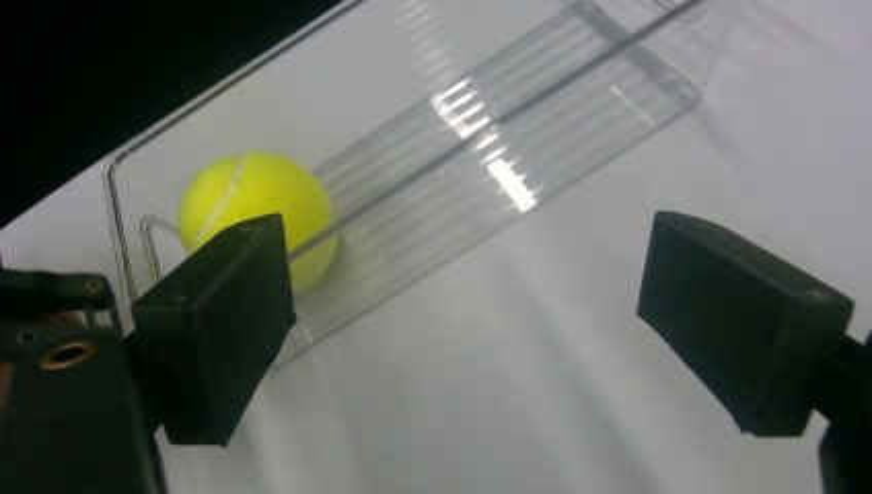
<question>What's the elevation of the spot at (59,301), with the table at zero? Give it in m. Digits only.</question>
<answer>0.076</answer>
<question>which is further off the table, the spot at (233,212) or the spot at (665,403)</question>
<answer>spot at (233,212)</answer>
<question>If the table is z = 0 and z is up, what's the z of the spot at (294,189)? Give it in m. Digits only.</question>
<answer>0.054</answer>
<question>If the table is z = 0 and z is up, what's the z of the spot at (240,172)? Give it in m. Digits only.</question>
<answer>0.067</answer>
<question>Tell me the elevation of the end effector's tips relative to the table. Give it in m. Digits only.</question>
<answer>0.092</answer>
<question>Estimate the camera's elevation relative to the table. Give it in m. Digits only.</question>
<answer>0.196</answer>
